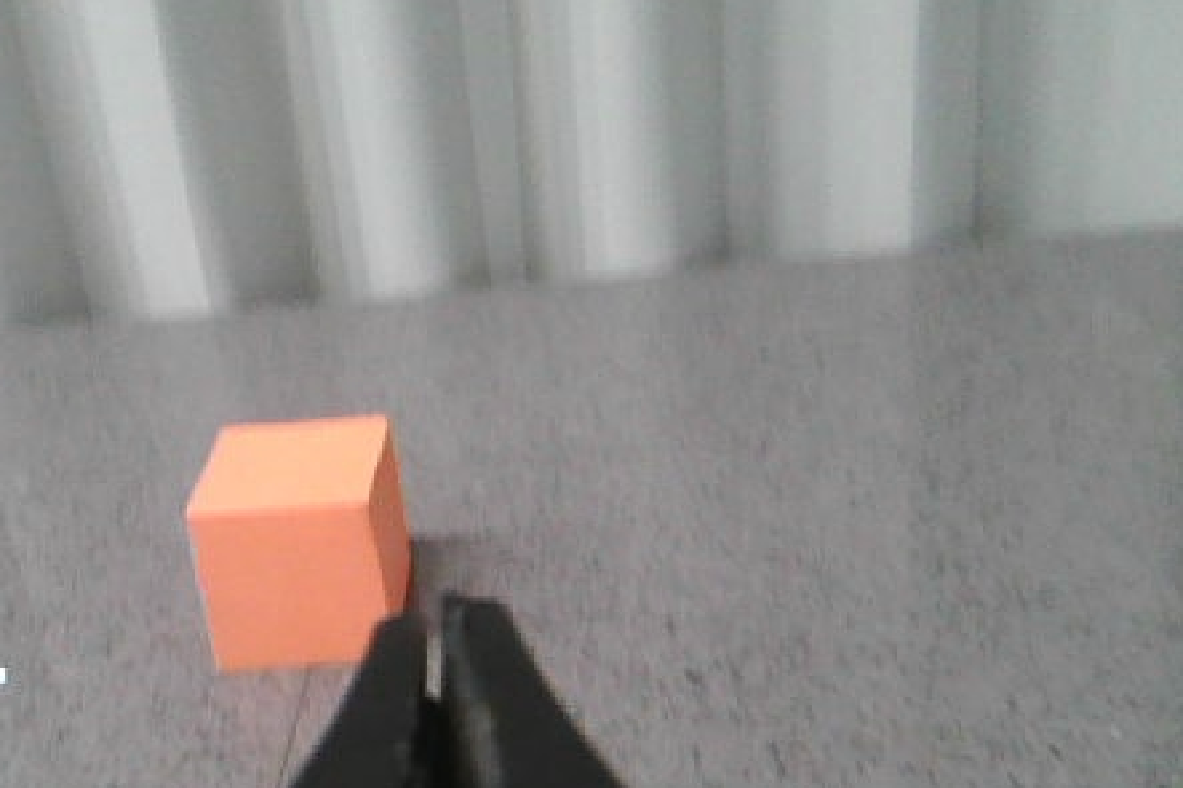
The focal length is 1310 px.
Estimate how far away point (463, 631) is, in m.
0.108
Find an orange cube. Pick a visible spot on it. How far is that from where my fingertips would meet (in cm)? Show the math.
Where the fingertips would meet: pixel (452, 706), depth ~ 11.7 cm
Orange cube: pixel (297, 543), depth ~ 41.9 cm
Ahead = object depth - fingertip depth = 41.9 - 11.7 = 30.2 cm
Right of the fingertips ~ -4.2 cm
Down from the fingertips ~ 3.1 cm
Straight-line distance = sqrt(ahead**2 + right**2 + down**2) = sqrt(30.2**2 + (-4.2)**2 + 3.1**2) = 30.6 cm
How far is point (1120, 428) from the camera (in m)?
0.515
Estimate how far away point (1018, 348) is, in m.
0.589
